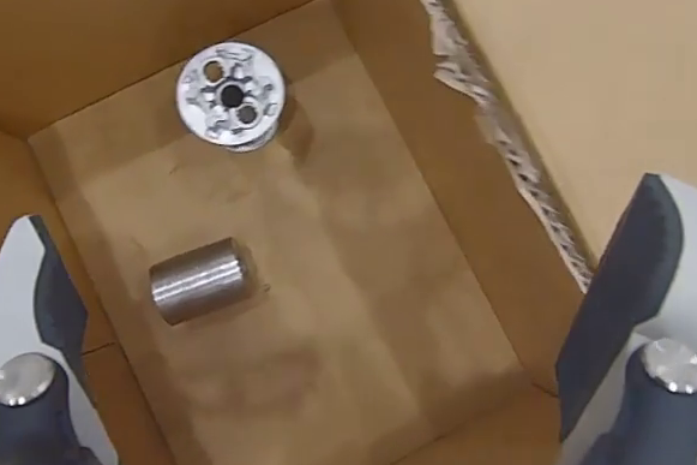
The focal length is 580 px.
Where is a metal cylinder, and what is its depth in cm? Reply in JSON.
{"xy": [204, 279], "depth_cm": 32.5}
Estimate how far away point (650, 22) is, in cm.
22.2
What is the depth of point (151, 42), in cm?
33.9
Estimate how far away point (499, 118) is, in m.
0.226
